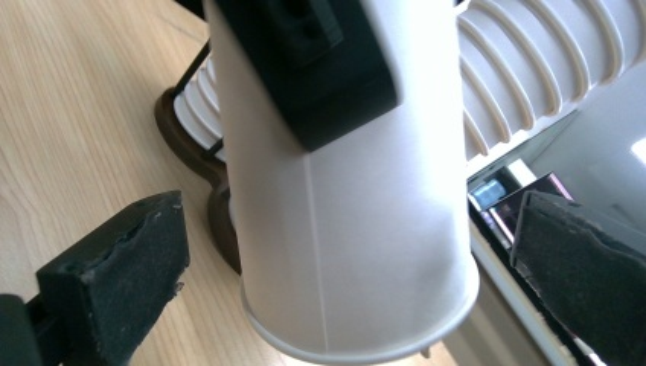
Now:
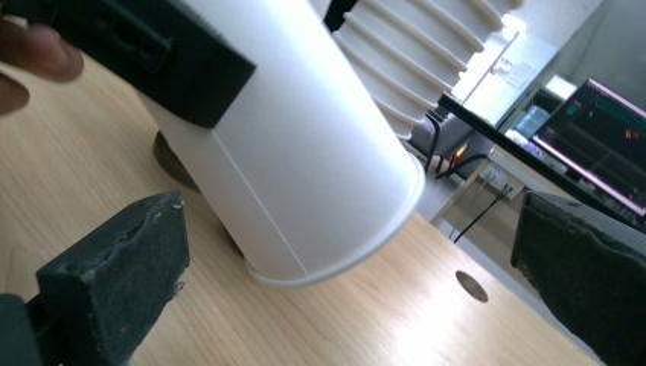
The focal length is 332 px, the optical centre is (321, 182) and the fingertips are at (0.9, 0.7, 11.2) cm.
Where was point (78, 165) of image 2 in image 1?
[70, 98]
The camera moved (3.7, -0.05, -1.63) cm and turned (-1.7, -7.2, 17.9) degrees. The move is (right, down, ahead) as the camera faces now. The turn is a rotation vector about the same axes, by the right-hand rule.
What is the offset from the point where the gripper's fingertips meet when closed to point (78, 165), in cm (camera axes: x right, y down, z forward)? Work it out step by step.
In image 1: (70, 98)
Lens distortion: small
Without the rotation = (70, 98) rotated by (1.7, 7.2, -17.9) degrees = (115, 164)
Parallax in x = 115 − 78 = 37 px
Pixels from centre = 115 − 321 = -206 px
Depth = (focal length × move right − pixels from centre × move ahead) / parallax = (332 × 3.7 − (-206) × (-1.63)) / 37 = (1228.4 − 335.78) / 37 = 892.62 / 37 = 24.1 cm
Right of the camera ≈ -17.8 cm
Down from the camera ≈ -1.3 cm
From the fingertips = (right, down, depth) − fingertips = (-17.8, -1.3, 24.1) − (0.9, 0.7, 11.2) = (-18.7, -2.0, 12.9) cm
Is that point where the fingertips would close? no
